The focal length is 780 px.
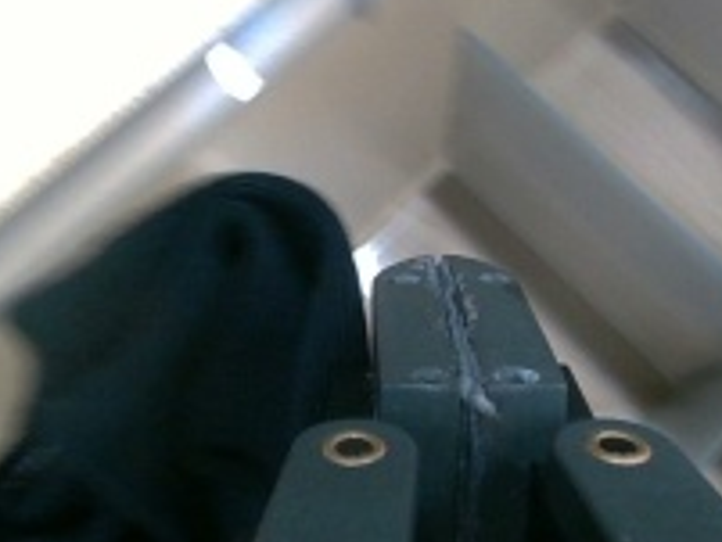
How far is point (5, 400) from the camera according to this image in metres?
0.101

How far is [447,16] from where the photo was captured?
12.4 cm

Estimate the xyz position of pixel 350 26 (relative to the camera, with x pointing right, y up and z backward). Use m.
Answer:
(-0.001, 0.032, -0.104)

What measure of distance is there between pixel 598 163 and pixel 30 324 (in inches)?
3.52

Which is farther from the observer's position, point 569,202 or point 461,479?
point 569,202

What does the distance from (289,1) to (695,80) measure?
0.400ft

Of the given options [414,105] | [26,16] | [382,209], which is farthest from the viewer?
[26,16]

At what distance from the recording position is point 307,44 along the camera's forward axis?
0.100 meters

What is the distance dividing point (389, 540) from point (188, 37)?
15.9 cm

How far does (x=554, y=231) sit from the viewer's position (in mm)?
158

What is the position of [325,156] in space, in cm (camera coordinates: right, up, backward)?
(-0.6, 1.9, -12.8)

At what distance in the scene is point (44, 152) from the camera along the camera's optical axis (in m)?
0.183

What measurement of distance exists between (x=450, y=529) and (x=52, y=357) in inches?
2.15

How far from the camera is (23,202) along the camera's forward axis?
9.3cm

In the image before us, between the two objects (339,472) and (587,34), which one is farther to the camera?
(587,34)

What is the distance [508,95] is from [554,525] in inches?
3.37

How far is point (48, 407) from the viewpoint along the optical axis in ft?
0.329

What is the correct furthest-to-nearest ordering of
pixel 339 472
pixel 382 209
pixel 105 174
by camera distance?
pixel 382 209 > pixel 105 174 > pixel 339 472

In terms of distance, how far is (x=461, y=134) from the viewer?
160mm

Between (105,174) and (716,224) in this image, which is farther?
(716,224)

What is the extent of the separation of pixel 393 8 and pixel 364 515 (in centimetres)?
7.3

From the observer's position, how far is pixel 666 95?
0.184 m

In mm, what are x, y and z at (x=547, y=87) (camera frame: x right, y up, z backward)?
(44, 43, -183)
